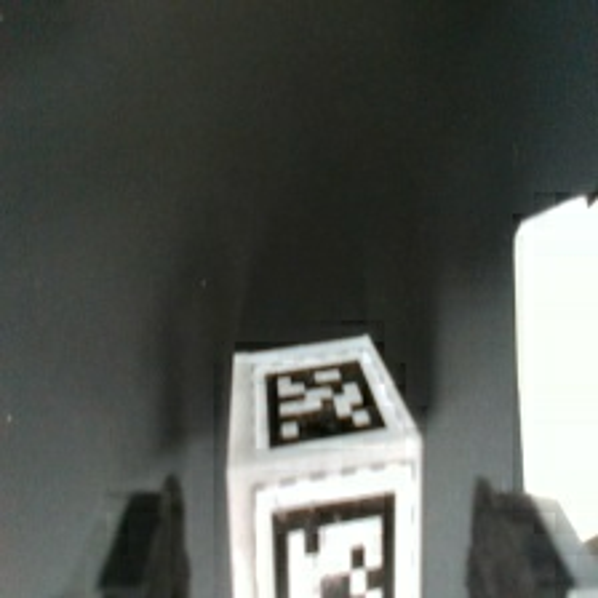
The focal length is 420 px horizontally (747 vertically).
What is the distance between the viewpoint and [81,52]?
7.5 cm

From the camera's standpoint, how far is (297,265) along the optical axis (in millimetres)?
85

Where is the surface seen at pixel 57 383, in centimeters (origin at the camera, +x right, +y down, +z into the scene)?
(-4.8, 1.0, 8.3)

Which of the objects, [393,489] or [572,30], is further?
[572,30]

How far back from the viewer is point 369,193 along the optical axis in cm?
8.5

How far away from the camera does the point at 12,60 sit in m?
0.074

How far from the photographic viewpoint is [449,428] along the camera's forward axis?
95mm

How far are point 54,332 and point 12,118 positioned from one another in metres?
0.023

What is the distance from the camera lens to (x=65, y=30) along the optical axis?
0.244ft

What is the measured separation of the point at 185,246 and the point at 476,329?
62mm

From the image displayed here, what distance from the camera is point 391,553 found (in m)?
0.063

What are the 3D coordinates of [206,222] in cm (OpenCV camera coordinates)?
(-1.9, -0.8, 8.2)

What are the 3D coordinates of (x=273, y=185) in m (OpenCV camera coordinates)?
(-0.006, -0.012, 0.082)

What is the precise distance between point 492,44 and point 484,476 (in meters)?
0.054

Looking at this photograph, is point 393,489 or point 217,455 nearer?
point 393,489

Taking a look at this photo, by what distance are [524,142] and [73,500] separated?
0.101 m

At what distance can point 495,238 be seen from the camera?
0.090 m

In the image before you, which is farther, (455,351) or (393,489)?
(455,351)

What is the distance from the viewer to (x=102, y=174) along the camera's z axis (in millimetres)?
78
